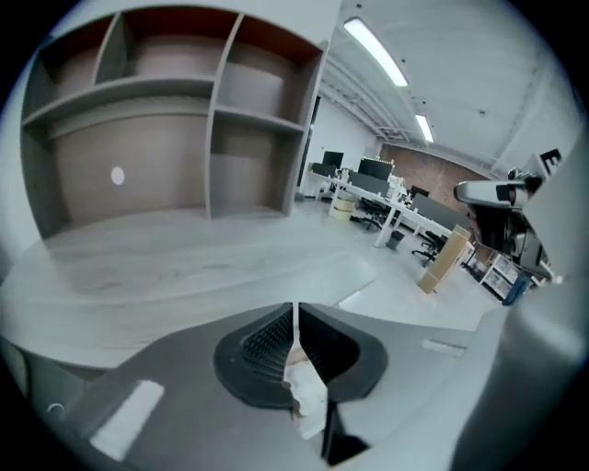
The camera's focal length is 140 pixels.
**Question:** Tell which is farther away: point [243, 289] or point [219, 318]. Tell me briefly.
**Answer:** Point [243, 289].

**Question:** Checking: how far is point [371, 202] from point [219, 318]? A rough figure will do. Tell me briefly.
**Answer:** Looks like 10 feet.

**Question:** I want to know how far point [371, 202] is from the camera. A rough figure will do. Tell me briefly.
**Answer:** About 9 feet.

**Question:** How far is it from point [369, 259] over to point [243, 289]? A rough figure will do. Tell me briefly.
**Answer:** Approximately 6 feet.

